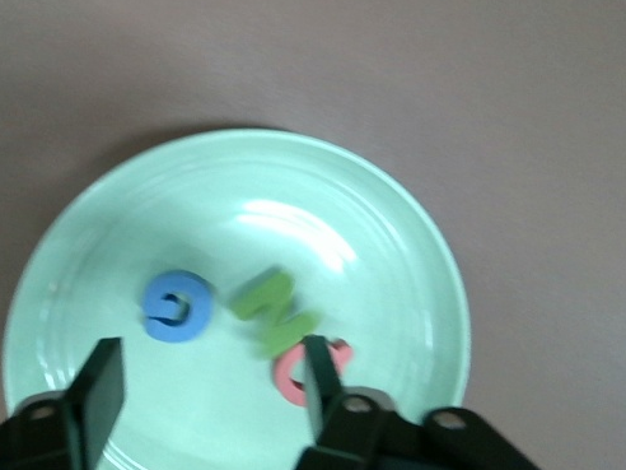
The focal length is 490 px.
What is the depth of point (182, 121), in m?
0.22
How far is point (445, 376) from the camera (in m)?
0.23
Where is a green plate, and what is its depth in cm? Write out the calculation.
Position in the image: (223, 205)
Opposite edges: (12, 306), (466, 306)
Apparent span = 466 - 12 = 454 px
Actual span ≈ 19.4 cm
Depth = focal length · actual span / apparent span = 490 · 19.4 / 454 = 20.9 cm
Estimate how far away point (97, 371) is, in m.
0.13
